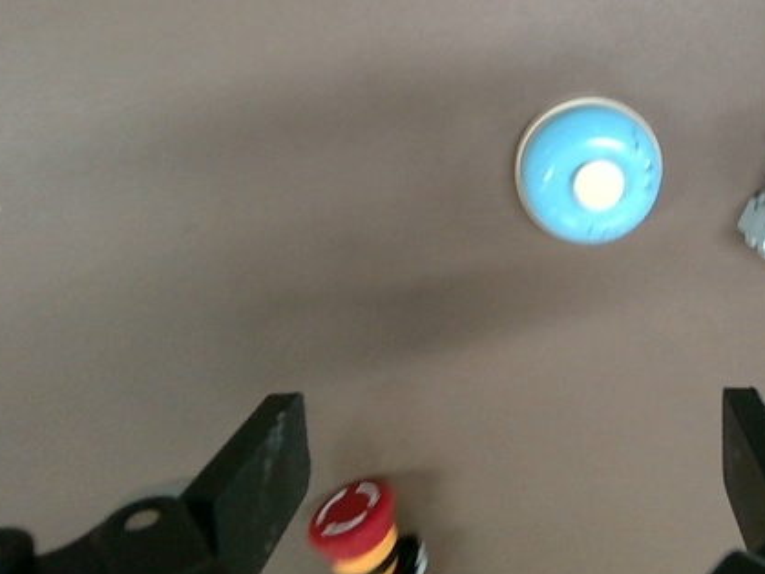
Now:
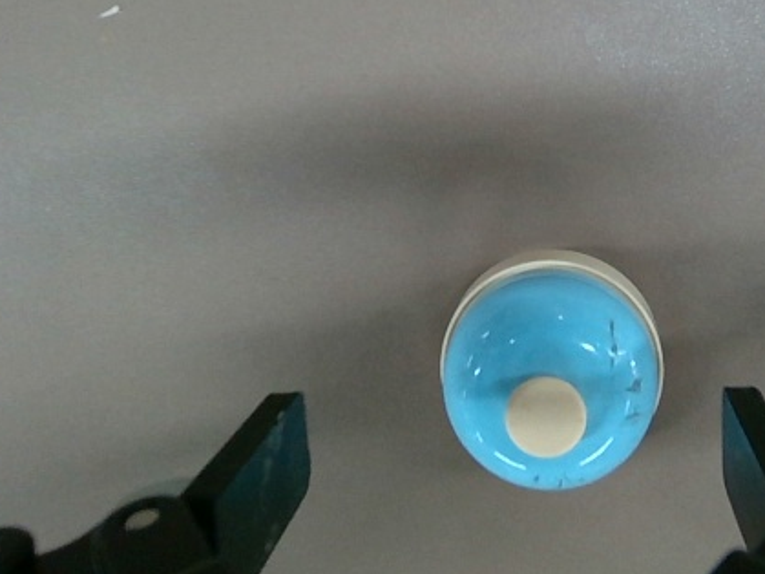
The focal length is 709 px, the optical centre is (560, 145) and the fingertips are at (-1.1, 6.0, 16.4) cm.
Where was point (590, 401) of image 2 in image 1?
[625, 173]
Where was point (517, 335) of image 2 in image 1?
[571, 143]
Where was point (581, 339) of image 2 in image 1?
[614, 139]
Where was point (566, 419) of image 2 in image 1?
[612, 184]
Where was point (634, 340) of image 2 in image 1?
[646, 141]
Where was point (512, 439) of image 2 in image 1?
[576, 204]
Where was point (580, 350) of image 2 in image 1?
[615, 145]
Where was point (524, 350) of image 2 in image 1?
[578, 150]
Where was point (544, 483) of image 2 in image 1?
[595, 233]
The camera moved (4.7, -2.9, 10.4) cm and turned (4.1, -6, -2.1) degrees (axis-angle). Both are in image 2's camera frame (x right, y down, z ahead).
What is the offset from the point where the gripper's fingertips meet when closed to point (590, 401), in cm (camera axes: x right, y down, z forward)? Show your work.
Match in image 1: (625, 173)
Lens distortion: small
With the camera's turn undone = (625, 173) rotated by (-4.1, 6, 2.1) degrees = (699, 229)
Parallax in y = 229 − 401 = -172 px
Pixels from centre = 229 − 145 = 84 px
Depth = (focal length × move down − pixels from centre × move ahead) ÷ parallax = (709 × (-2.9) − 84 × 10.4) ÷ (-172) = (-2056.1 − 873.6) ÷ (-172) = -2929.7 ÷ (-172) = 17.0 cm
Right of the camera = (x − centre x) × depth ÷ focal length = (590 − 560) × 17.0 ÷ 709 = 0.7 cm
Down from the camera = (y − centre y) × depth ÷ focal length = (401 − 145) × 17.0 ÷ 709 = 6.1 cm
From the fingertips = (right, down, depth) − fingertips = (0.7, 6.1, 17.0) − (-1.1, 6.0, 16.4) = (1.8, 0.1, 0.6) cm
Is that point where the fingertips would close? maybe
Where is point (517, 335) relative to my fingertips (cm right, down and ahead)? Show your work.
Match in image 1: (571, 143)
Lens distortion: small
With the camera's turn undone = (571, 143) rotated by (-4.1, 6, 2.1) degrees = (645, 196)
Parallax in y = 196 − 335 = -139 px
Pixels from centre = 196 − 145 = 51 px
Depth = (focal length × move down − pixels from centre × move ahead) ÷ parallax = (709 × (-2.9) − 51 × 10.4) ÷ (-139) = (-2056.1 − 530.4) ÷ (-139) = -2586.5 ÷ (-139) = 18.6 cm
Right of the camera = (x − centre x) × depth ÷ focal length = (517 − 560) × 18.6 ÷ 709 = -1.1 cm
Down from the camera = (y − centre y) × depth ÷ focal length = (335 − 145) × 18.6 ÷ 709 = 5.0 cm
From the fingertips = (right, down, depth) − fingertips = (-1.1, 5.0, 18.6) − (-1.1, 6.0, 16.4) = (0.0, -1.0, 2.2) cm
Is that point where the fingertips would close? no
